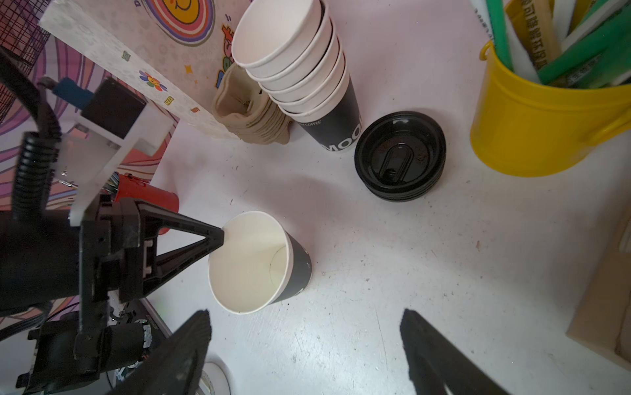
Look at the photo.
Question: Coming at the round black plastic lid seen at column 402, row 147 from the side nearest the gripper: is that from the right or left in the image?
a) left b) right
Answer: a

Question: In image pixel coordinates, with x growing rightward, does the round black plastic lid seen at column 402, row 147 have a smaller x value than the cup seen at column 259, row 32?
a) yes b) no
Answer: b

Question: Suppose the cup seen at column 259, row 32 is slid to the left in the camera's view while the gripper stays still. Relative to the gripper, is the cup seen at column 259, row 32 moving away from it or toward it?
a) away from it b) toward it
Answer: a

